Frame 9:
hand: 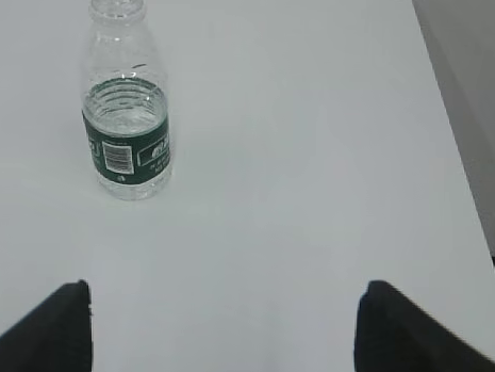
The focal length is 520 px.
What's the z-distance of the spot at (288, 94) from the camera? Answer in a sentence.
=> Its depth is about 52.0cm.
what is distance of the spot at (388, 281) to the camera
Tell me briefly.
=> 39.8cm or so.
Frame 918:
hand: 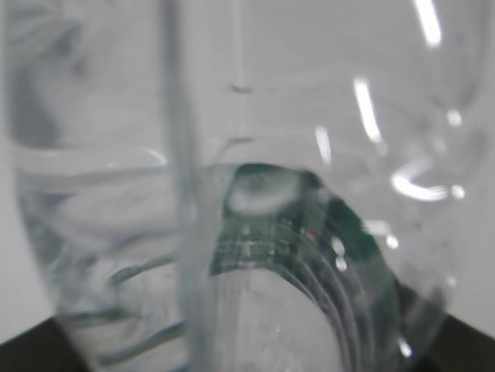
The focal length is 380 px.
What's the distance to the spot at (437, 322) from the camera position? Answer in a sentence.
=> The depth is 7.5cm.
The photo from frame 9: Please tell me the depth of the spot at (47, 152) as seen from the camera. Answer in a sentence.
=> It's about 43.6cm away.
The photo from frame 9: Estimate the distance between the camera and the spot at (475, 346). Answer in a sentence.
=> It's roughly 37.4cm from the lens.
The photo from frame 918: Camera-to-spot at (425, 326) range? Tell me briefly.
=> 7.3cm, roughly.
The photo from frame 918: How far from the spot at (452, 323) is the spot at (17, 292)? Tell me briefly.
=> Best guess: 32.1cm.
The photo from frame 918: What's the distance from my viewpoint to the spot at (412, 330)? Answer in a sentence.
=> I'd say 7.2cm.
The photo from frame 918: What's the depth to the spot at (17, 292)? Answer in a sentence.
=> It's roughly 29.9cm from the lens.
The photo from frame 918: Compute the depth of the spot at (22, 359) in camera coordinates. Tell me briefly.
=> 6.2cm, roughly.
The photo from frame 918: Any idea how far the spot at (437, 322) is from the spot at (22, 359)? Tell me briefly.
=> Around 7.5cm, point to point.
